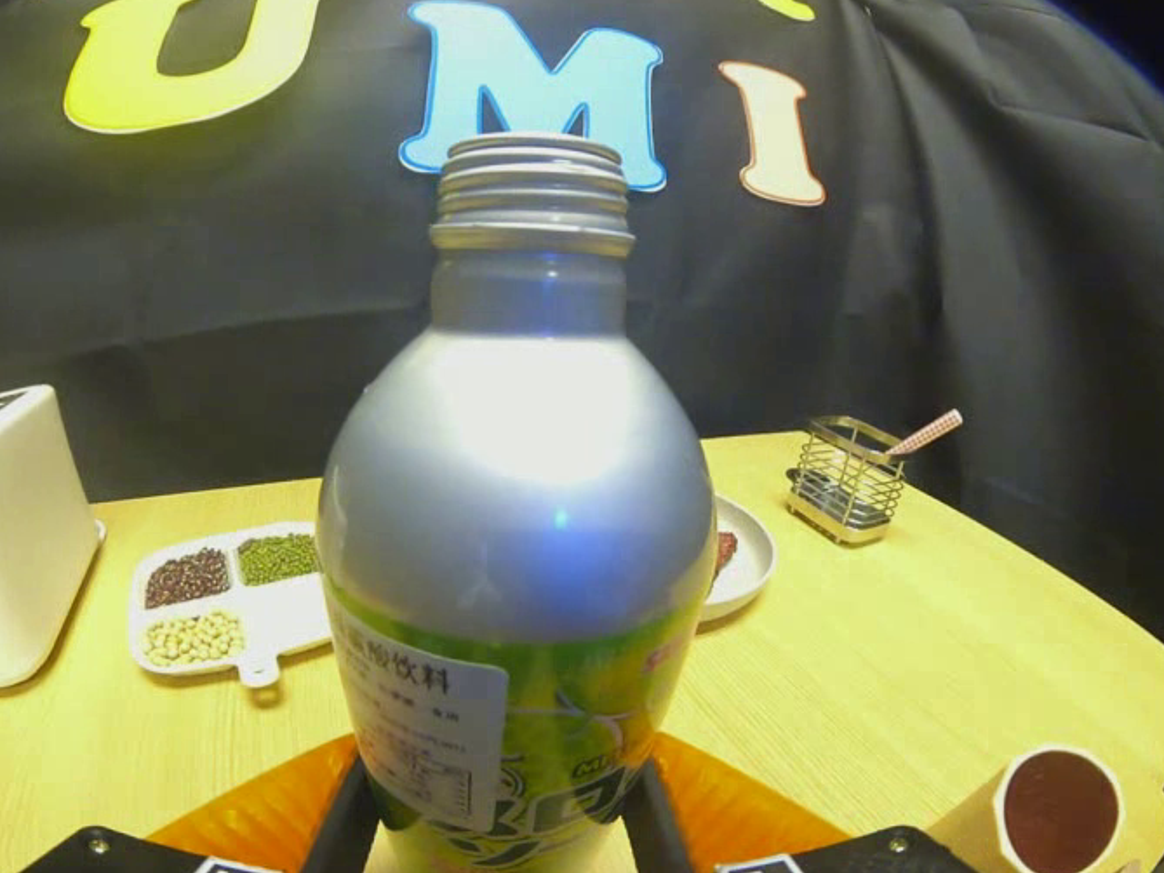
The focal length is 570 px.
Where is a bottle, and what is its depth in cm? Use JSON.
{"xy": [514, 501], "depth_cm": 6.9}
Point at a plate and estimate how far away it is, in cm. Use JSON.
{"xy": [745, 527], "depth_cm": 43.6}
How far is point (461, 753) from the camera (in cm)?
8.5
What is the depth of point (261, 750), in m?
0.245
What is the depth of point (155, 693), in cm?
26.8
